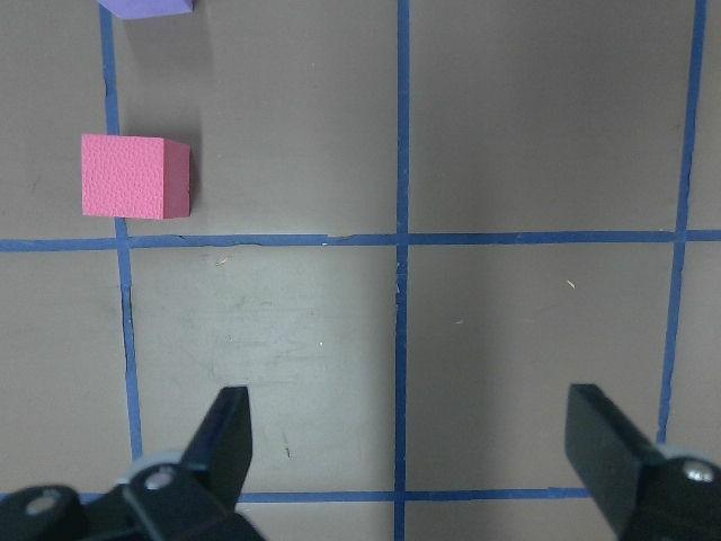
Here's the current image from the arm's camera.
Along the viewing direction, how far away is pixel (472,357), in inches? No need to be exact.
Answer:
About 18 in
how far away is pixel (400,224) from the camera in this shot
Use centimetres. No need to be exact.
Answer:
About 45 cm
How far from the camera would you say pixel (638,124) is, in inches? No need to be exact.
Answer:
About 17 in
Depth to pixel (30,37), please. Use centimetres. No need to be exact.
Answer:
About 42 cm
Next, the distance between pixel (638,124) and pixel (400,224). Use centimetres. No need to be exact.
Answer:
About 21 cm
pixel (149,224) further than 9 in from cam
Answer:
Yes
